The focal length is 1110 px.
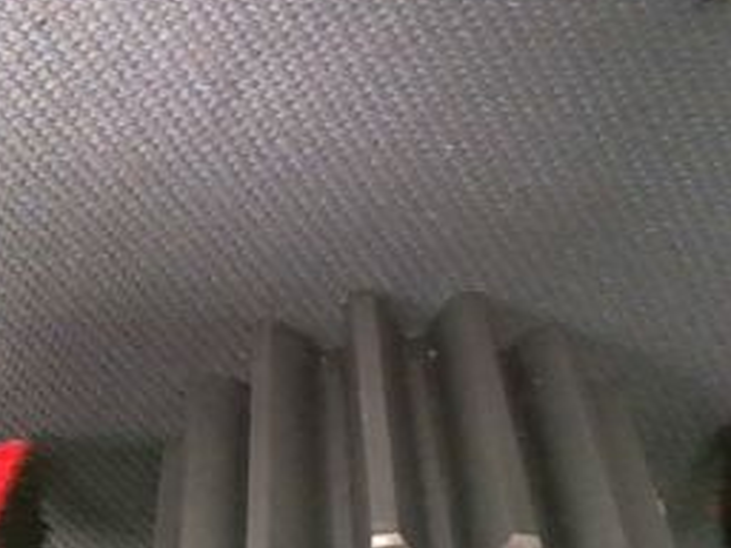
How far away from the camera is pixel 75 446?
96 millimetres

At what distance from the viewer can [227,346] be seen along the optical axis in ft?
0.294

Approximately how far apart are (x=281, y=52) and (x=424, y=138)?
0.012 metres

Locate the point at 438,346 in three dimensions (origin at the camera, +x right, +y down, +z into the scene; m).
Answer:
(0.005, 0.005, 0.086)

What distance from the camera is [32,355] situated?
89mm

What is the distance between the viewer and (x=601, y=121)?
0.079 m

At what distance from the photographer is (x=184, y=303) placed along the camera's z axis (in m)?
0.087

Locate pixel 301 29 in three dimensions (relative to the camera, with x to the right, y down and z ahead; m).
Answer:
(-0.004, -0.016, 0.074)

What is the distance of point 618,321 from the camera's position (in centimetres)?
9.1

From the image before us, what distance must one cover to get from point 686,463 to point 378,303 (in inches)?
1.34

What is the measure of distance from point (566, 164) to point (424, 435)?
2.2 cm

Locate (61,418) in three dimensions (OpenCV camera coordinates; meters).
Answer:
(-0.026, 0.012, 0.093)

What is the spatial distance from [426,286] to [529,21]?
23mm

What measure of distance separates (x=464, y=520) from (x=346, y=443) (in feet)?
0.037

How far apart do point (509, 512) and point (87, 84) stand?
40 millimetres

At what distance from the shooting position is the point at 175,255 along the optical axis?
0.084 m

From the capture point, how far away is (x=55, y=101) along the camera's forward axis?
75 mm

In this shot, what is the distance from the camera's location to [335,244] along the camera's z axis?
84 mm
